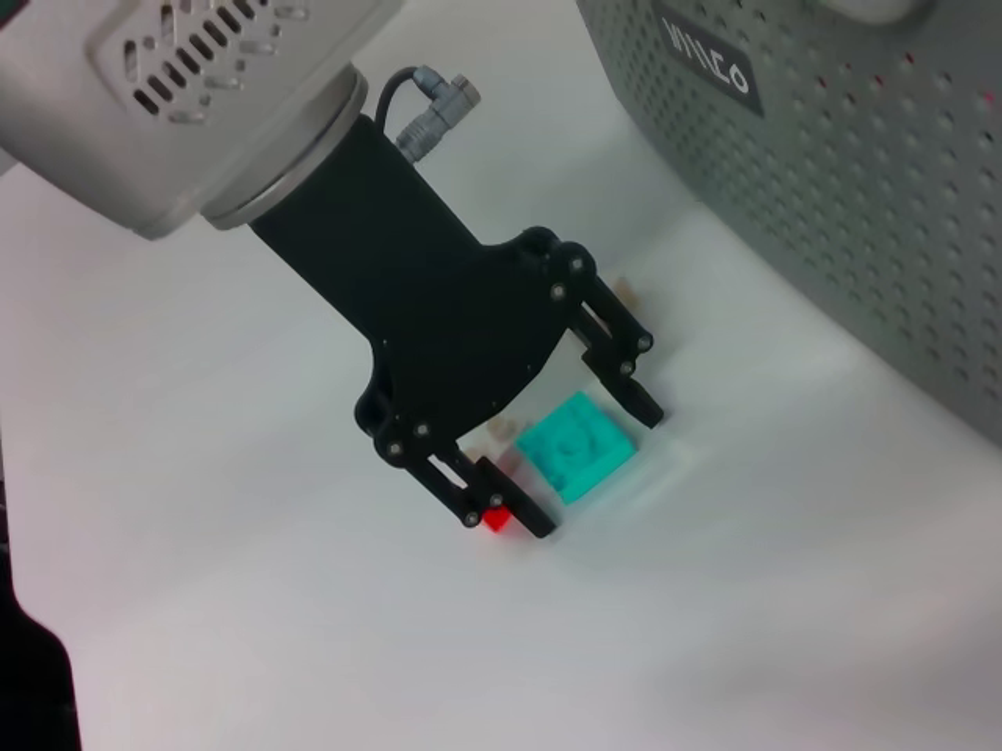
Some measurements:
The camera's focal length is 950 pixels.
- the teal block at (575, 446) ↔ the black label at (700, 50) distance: 13.7 centimeters.
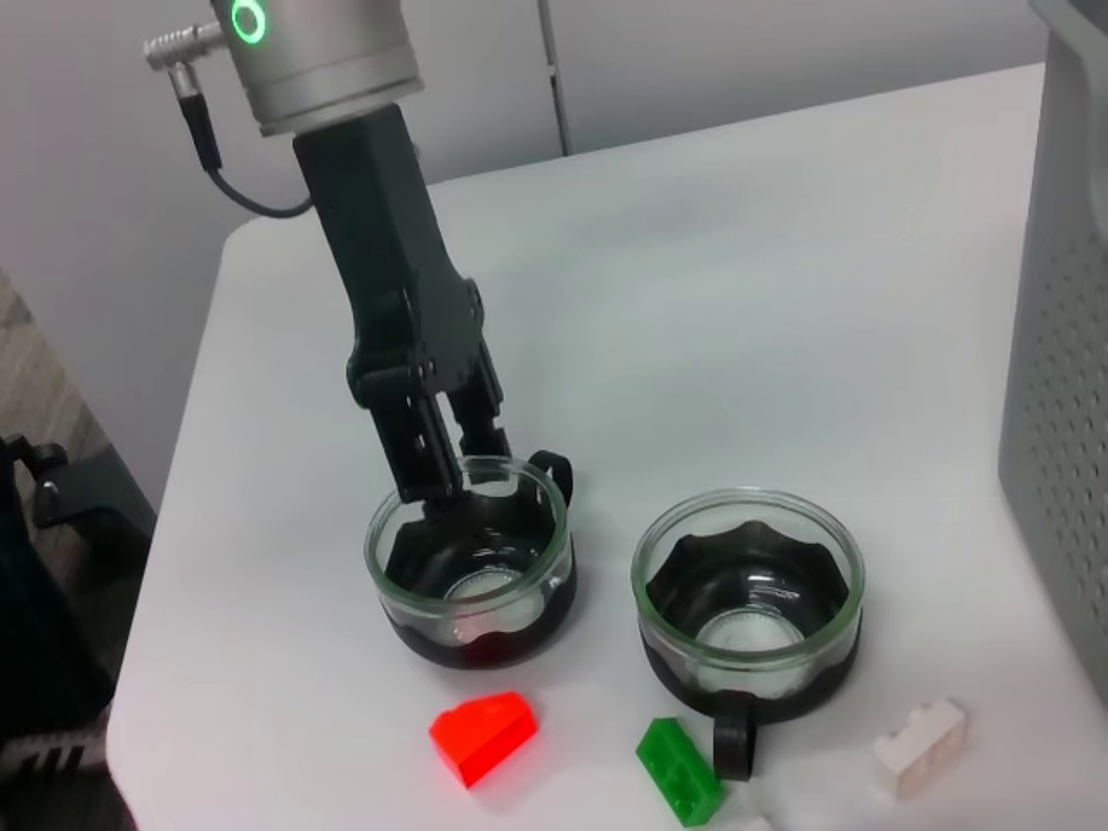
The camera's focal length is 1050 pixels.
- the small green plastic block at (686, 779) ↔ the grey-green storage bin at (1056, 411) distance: 16.6 centimeters.
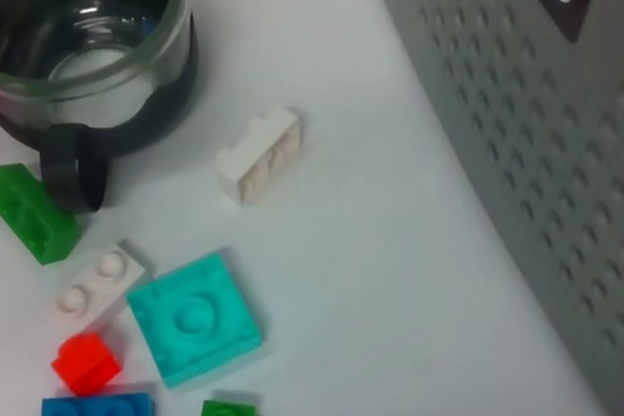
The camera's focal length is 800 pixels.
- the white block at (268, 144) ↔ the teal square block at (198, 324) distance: 6.4 centimeters.
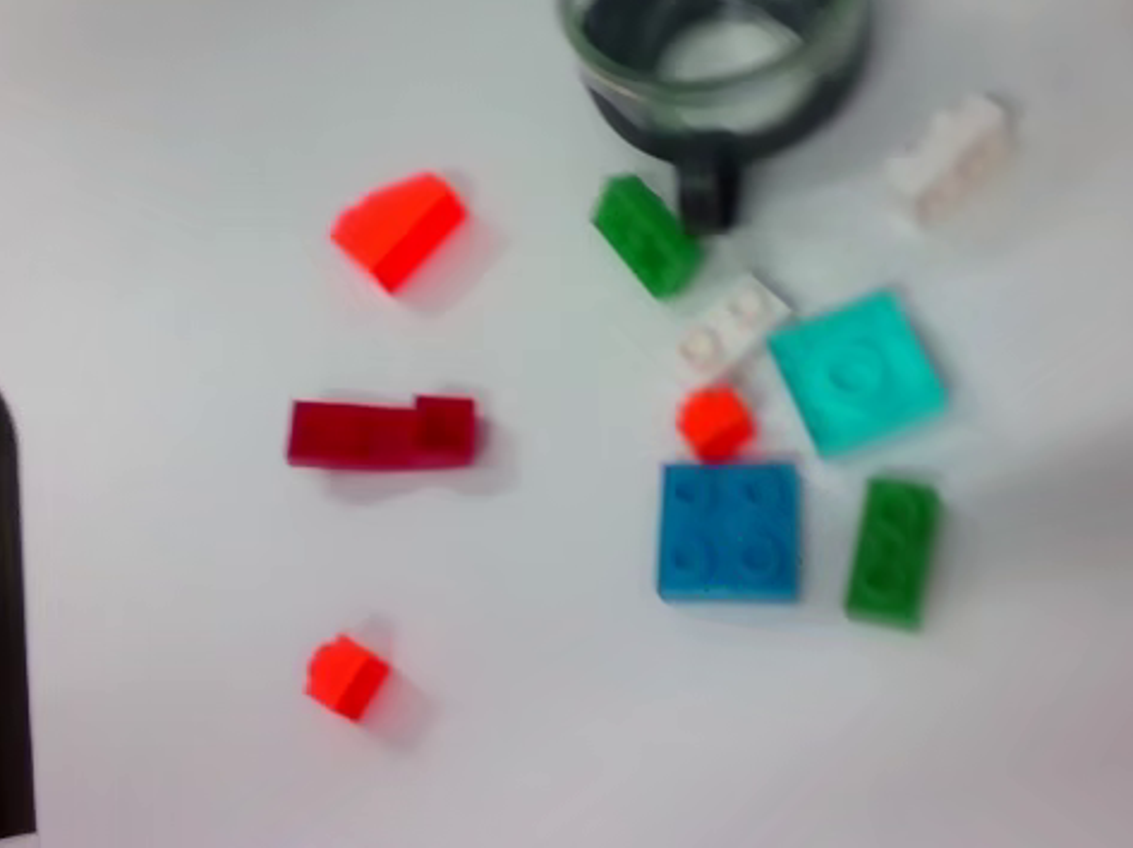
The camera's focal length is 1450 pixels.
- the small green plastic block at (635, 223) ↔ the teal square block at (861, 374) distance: 6.8 centimeters.
